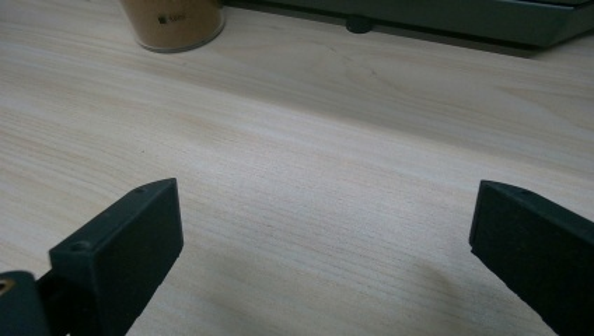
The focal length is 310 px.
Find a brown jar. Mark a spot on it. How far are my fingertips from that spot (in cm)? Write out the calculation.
Where the fingertips would meet: at (320, 185), depth ≈ 11.2 cm
Brown jar: at (171, 24), depth ≈ 22.8 cm
Forward = object depth - fingertip depth = 22.8 - 11.2 = 11.6 cm
Right of the fingertips ≈ -10.3 cm
Down from the fingertips ≈ -11.4 cm
Straight-line distance = sqrt(forward^2 + right^2 + down^2) = sqrt(11.6^2 + (-10.3)^2 + (-11.4)^2) = 19.3 cm
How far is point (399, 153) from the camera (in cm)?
17.8
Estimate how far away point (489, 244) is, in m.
0.088
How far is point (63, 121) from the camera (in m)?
0.205
